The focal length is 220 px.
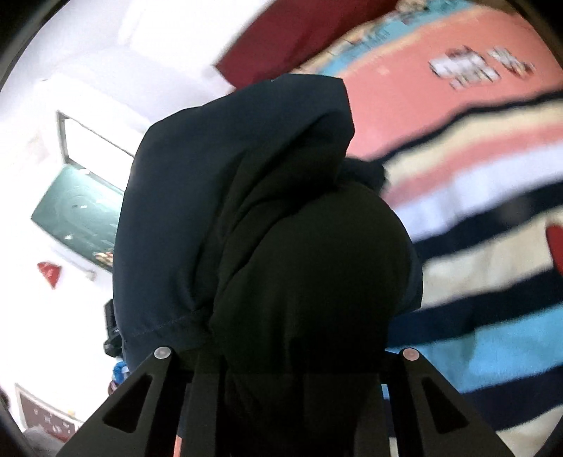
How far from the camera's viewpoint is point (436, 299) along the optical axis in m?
0.166

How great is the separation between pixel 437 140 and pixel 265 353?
32.0 cm

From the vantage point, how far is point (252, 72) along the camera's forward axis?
1.130m

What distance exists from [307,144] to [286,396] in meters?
0.101

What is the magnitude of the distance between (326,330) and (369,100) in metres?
0.521

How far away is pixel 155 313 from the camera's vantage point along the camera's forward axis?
0.098 metres

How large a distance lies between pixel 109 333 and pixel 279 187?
44.6cm

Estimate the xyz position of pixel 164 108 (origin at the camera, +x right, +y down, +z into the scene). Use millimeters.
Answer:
(-865, -937, 1163)

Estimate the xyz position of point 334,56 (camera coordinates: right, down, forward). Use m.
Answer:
(0.248, -0.937, 0.795)

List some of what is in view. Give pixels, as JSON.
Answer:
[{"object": "green board", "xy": [77, 218]}]

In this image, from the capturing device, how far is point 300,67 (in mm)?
1044

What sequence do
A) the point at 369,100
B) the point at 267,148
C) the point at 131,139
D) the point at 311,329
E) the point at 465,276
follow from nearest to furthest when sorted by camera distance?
the point at 311,329 < the point at 267,148 < the point at 465,276 < the point at 369,100 < the point at 131,139

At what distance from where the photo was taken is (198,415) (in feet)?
0.137

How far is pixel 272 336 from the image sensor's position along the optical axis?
71mm

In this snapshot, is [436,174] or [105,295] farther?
[105,295]

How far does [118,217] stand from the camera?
159.9cm

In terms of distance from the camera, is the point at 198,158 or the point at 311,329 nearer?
the point at 311,329

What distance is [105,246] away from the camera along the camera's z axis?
143.3cm
